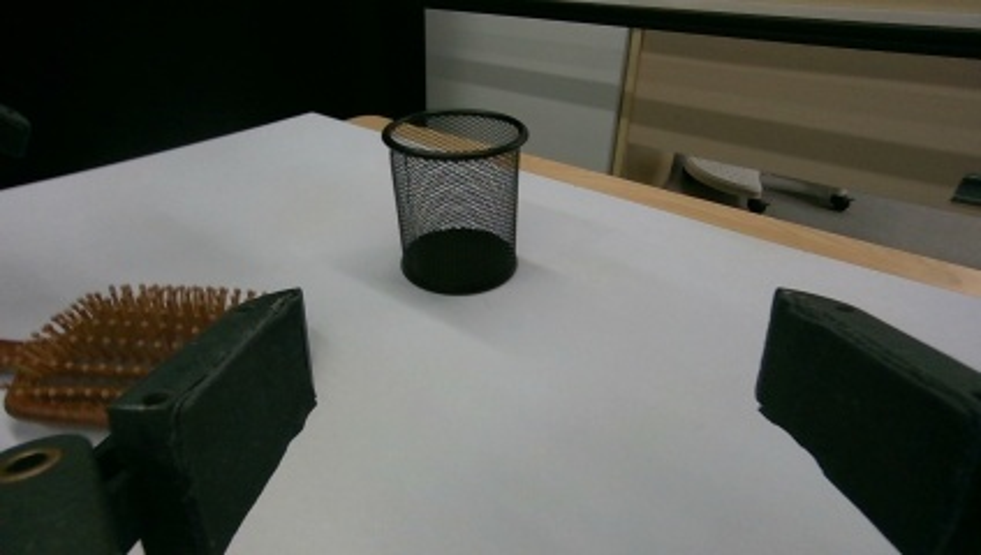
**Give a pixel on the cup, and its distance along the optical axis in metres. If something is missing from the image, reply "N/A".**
(456,200), 0.294 m

